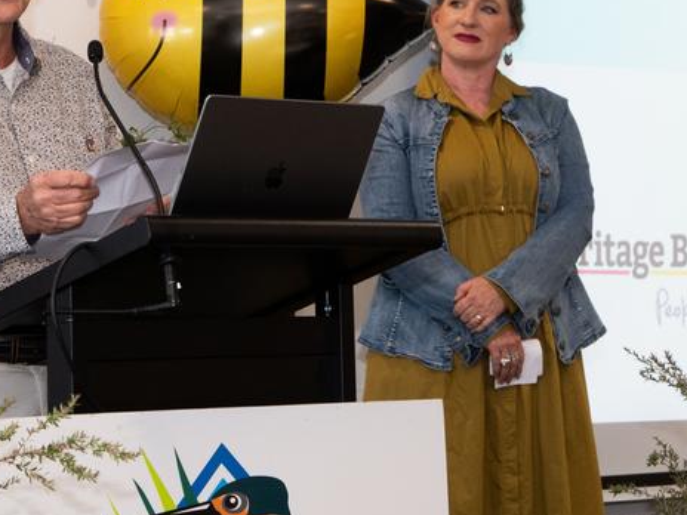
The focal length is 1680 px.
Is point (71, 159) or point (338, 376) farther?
point (71, 159)

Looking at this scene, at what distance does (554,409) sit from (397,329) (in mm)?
357

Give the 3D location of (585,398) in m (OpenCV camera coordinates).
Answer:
(0.50, 0.29, 3.53)

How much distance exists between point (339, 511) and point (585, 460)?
1.43m

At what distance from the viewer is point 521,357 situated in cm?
335

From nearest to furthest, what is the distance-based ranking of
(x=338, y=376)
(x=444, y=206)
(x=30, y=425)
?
(x=30, y=425) → (x=338, y=376) → (x=444, y=206)

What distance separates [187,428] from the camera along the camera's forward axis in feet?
6.70

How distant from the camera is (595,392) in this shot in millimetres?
4409

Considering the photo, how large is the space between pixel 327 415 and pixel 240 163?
0.37 meters

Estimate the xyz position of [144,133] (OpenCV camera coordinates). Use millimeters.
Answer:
(-459, -284, 3851)

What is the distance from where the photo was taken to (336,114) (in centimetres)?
206

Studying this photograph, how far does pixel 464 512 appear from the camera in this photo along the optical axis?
335cm

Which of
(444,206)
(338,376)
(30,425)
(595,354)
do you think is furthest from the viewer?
(595,354)

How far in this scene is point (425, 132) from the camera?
3436 millimetres

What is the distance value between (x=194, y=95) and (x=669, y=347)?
1.70 metres

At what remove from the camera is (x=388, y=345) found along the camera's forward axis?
3.44 m

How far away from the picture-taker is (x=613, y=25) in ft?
14.9

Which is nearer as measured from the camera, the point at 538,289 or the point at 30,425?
the point at 30,425

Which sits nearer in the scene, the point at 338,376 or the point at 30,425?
the point at 30,425

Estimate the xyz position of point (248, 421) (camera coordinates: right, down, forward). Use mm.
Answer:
(-119, 203, 2102)

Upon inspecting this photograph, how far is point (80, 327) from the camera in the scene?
2.14 meters

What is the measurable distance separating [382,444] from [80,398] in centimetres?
40

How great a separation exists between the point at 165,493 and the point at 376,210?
4.73 feet
